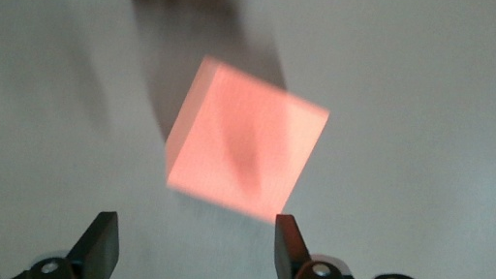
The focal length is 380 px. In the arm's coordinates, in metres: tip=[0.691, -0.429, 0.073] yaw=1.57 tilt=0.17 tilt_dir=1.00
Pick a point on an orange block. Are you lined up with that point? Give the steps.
Orange block: at (243, 137)
Going straight down, the gripper lands at: (186, 175)
Gap right in the picture ≈ 0.025 m
Gap up in the picture ≈ 0.042 m
Picture right, in the arm's axes = (cos(yaw), sin(yaw)) = (cos(1.57), sin(1.57)) = (0.001, 1.000)
Picture up, in the arm's axes = (-sin(yaw), cos(yaw)) = (-1.000, 0.001)
Move = gap right · picture right + gap up · picture up = 0.025 · (0.001, 1.000) + 0.042 · (-1.000, 0.001) = (-0.042, 0.025) m
Target = tip + move = (0.691, -0.429) + (-0.042, 0.025) = (0.649, -0.404) m
Distance to move = √((-0.042)² + 0.025²) = 0.049 m
Lined up (within 0.02 m)? 0.049 ≥ 0.02, so no
